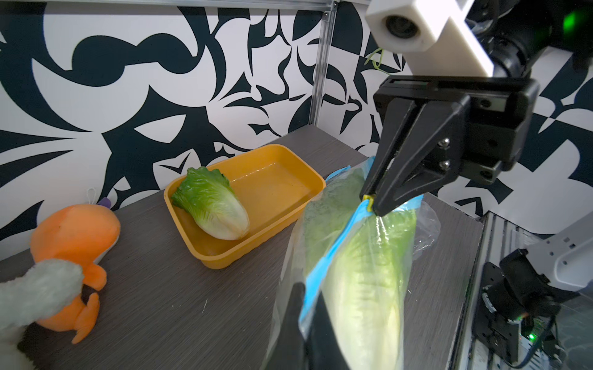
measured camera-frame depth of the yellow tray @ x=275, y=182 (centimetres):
62.2
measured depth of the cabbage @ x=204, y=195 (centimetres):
43.6
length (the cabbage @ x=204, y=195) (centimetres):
17.0
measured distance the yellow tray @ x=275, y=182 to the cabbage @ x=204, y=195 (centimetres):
22.5
